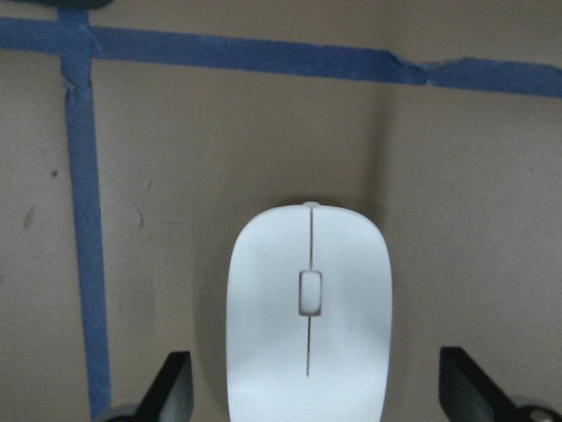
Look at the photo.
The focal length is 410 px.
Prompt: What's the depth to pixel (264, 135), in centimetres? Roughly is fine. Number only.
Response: 14

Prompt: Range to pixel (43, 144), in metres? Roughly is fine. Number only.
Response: 0.15

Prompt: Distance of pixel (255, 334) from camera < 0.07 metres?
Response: No.

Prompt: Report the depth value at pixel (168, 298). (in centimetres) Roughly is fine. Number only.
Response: 16

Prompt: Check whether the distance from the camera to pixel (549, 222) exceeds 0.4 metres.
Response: No.

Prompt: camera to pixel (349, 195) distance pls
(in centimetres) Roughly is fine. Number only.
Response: 15

